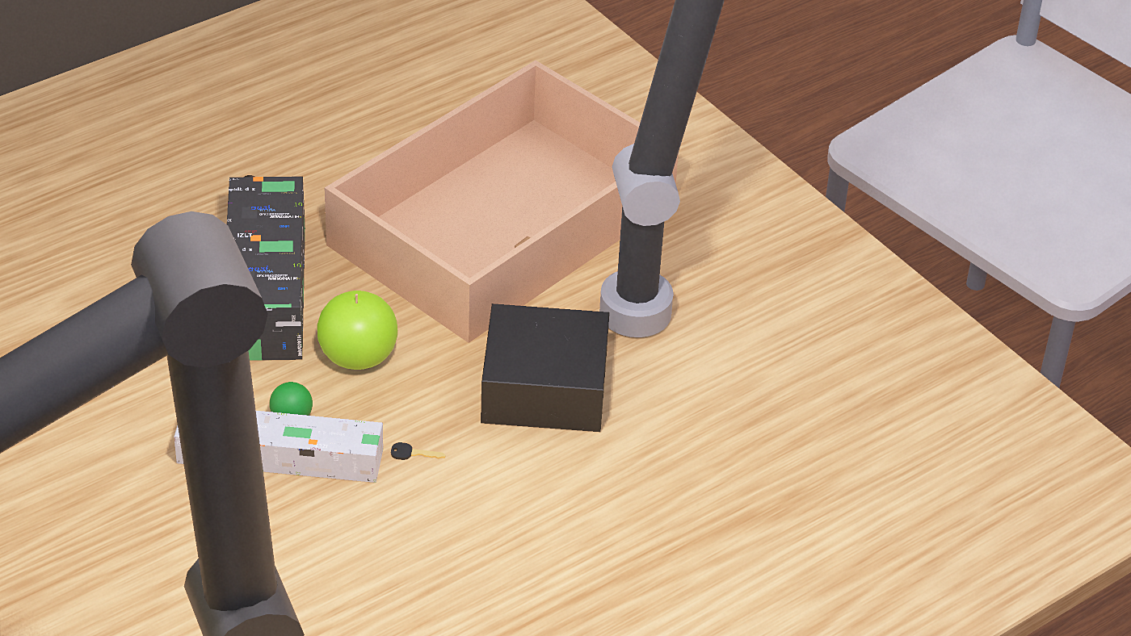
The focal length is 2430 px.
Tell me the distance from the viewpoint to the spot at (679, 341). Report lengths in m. Around 2.35 m.
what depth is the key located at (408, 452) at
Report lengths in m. Maybe 2.22 m.
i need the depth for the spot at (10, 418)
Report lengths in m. 1.64 m.
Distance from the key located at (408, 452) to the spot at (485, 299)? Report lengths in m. approx 0.18 m
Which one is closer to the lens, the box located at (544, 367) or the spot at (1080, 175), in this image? The box located at (544, 367), by the look of it.
